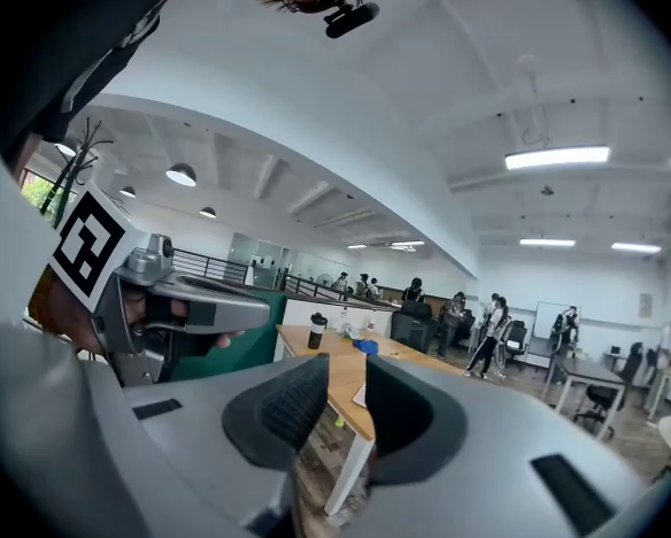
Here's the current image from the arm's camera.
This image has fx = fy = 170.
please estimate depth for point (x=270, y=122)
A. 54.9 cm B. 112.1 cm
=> B.
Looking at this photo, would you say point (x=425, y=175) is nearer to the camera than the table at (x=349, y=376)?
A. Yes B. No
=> B.
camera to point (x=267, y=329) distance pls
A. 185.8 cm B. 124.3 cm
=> B.
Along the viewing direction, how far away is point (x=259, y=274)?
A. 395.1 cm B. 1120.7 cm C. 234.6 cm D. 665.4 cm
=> D.
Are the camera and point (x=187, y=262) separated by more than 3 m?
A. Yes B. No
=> A.
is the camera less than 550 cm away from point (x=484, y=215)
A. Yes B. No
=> A.
